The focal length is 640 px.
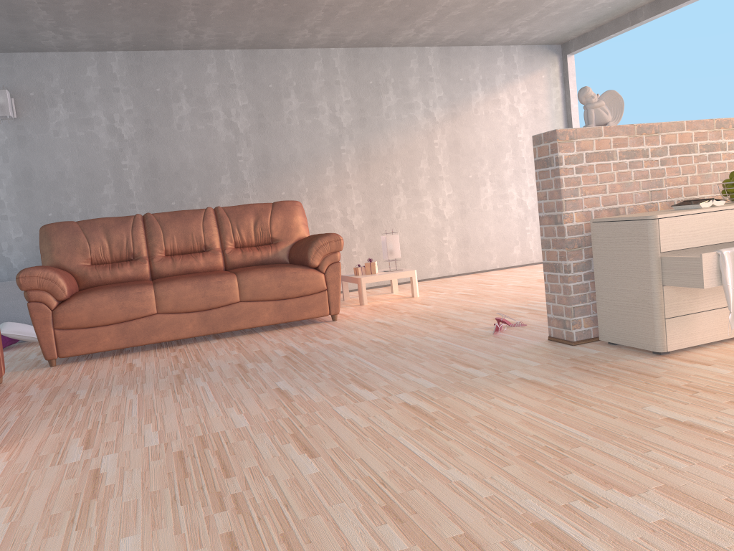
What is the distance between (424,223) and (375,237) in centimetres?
58

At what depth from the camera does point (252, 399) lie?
2.79 m

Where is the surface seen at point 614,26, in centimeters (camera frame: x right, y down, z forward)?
(253, -254, 649)

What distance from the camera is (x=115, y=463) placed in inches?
85.0

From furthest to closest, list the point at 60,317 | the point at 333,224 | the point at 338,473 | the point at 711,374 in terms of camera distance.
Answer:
the point at 333,224, the point at 60,317, the point at 711,374, the point at 338,473

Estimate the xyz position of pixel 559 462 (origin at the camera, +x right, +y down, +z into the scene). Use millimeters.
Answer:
(536, 520, 1770)

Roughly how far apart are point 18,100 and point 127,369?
3.13 metres

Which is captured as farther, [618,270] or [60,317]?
[60,317]

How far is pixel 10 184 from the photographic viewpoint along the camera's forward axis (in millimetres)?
5500

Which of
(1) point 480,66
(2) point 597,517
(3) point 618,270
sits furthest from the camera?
(1) point 480,66

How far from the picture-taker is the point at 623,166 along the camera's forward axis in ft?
10.5

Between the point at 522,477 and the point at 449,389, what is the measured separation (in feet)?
2.98

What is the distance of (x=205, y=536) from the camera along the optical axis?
1561 mm

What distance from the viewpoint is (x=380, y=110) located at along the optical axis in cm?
661

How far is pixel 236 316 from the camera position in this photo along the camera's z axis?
14.7 ft

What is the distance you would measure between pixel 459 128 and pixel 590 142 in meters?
3.92

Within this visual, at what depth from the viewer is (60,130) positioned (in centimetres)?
561

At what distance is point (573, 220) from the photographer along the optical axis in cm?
310

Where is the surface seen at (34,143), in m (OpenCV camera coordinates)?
(-2.91, -1.15, 5.55)

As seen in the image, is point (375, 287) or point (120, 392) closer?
point (120, 392)

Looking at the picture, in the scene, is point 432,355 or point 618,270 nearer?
point 618,270

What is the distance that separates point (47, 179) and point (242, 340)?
105 inches

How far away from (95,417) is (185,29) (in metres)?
3.72
